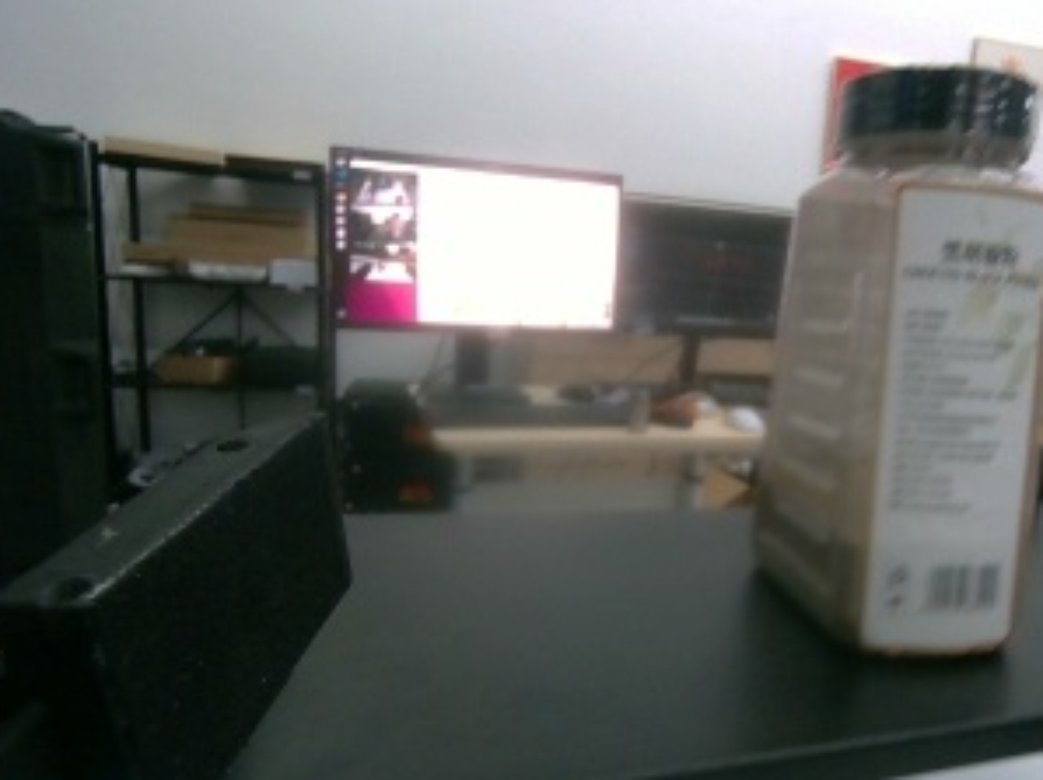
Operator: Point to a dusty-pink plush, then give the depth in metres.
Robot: Dusty-pink plush not visible.
